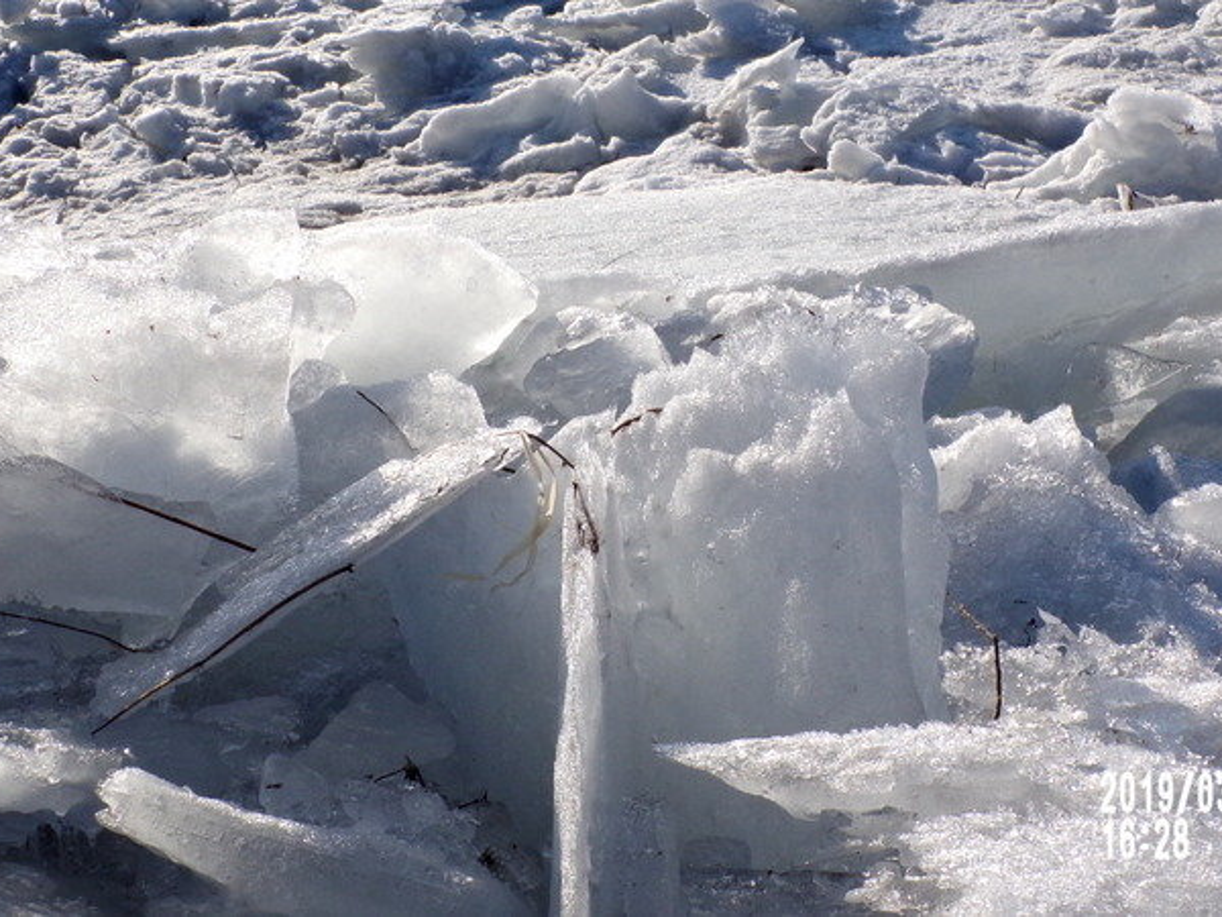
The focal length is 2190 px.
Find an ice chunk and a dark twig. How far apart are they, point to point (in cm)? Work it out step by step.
Ice chunk: at (962, 259), depth ≈ 255.7 cm
Dark twig: at (220, 646), depth ≈ 171.6 cm
Difference across the image ≈ 76.3 cm
Depth difference = 255.7 - 171.6 = 84.1 cm
Total distance = √(difference across the image² + depth difference²) = √(76.3² + 84.1²) = 113.6 cm
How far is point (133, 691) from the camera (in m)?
1.718
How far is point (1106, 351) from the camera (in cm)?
257.9
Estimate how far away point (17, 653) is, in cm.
179.7
